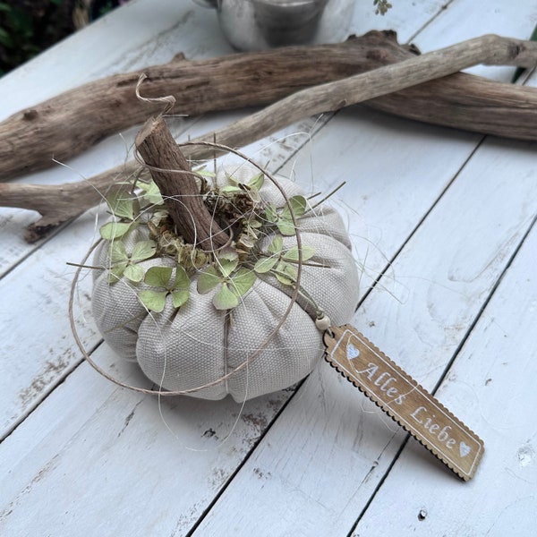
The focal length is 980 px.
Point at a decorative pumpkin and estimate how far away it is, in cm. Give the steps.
Pixel: (225, 287)
Edge pixels: (92, 303), (355, 269)
Span in the image = √((355 - 92)² + (303 - 269)²) = 265 px
Real span ≈ 13.5 cm
Distance = focal length × real span / span in the image = 980 × 13.5 / 265 = 49.9 cm
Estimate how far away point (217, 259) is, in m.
0.489
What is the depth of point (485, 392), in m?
0.538
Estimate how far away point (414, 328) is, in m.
0.565
